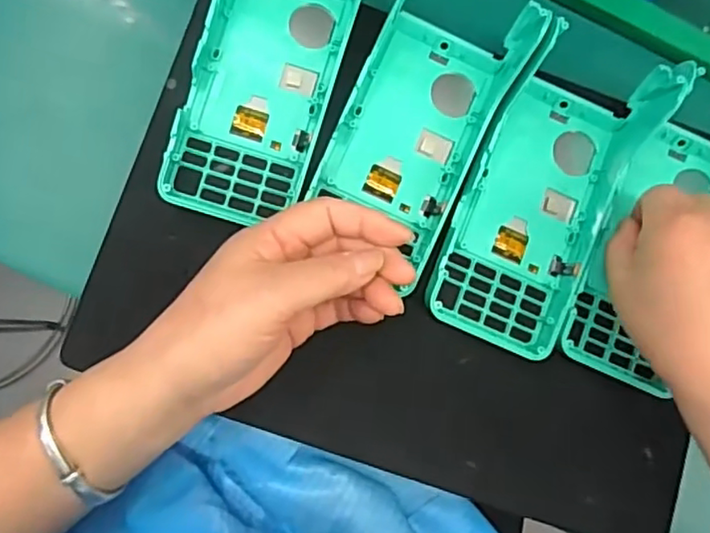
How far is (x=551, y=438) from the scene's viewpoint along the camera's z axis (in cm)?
36.2

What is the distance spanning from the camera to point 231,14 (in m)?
0.34

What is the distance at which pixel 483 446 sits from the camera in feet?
1.17

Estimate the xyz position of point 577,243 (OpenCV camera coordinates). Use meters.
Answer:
(0.127, -0.014, 0.364)

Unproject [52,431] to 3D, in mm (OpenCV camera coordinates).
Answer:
(-133, 72, 270)

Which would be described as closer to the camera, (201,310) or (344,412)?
(201,310)

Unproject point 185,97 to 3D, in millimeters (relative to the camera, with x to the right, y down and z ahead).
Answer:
(-94, -93, 330)

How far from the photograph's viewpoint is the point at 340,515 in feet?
1.24

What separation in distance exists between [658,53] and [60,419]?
0.40 metres

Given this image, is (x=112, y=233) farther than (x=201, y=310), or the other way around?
(x=112, y=233)

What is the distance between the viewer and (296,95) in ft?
1.12

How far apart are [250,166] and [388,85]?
92 mm

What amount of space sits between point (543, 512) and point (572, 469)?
1.13 inches

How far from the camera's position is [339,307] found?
322mm

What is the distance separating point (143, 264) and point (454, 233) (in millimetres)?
174

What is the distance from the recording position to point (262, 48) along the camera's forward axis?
1.119 ft

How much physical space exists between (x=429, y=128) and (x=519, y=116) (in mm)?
55

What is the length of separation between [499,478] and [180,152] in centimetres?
25.1

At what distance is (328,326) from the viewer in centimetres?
32.7

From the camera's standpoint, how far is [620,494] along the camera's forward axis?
371 mm

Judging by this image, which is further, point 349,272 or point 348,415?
point 348,415

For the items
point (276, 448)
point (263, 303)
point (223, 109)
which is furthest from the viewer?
point (276, 448)

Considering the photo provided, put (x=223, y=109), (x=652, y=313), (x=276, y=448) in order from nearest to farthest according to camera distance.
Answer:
(x=652, y=313) → (x=223, y=109) → (x=276, y=448)
